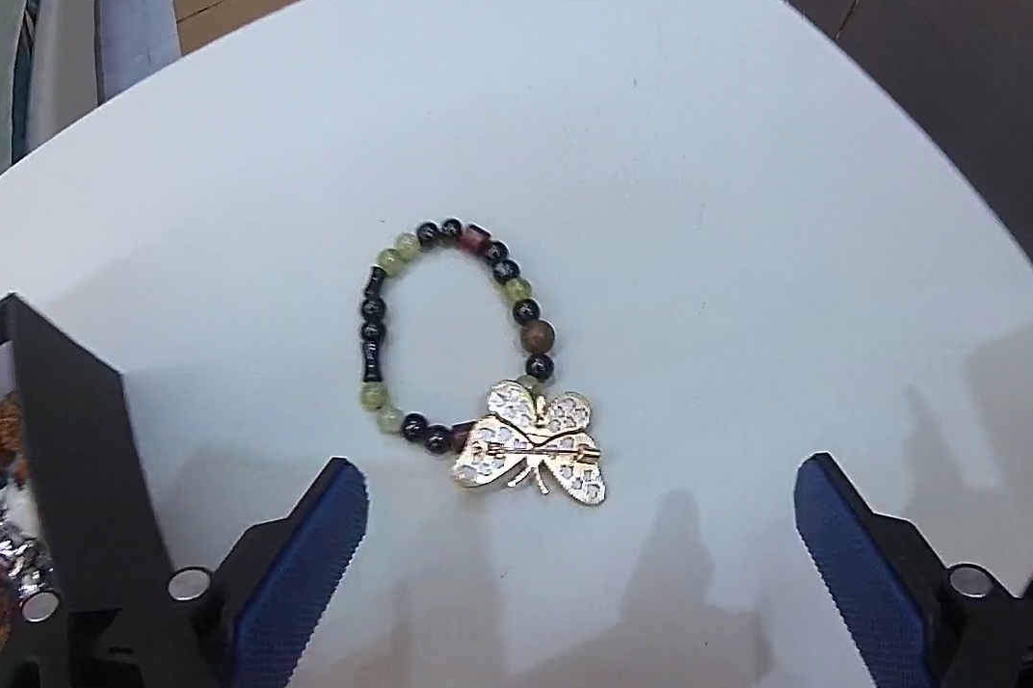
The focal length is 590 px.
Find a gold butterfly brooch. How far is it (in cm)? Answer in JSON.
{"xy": [537, 435], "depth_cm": 15.7}
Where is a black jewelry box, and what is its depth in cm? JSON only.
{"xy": [82, 457], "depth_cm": 10.4}
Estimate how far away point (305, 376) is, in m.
0.16
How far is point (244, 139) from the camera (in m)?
0.19
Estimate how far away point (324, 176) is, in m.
0.19
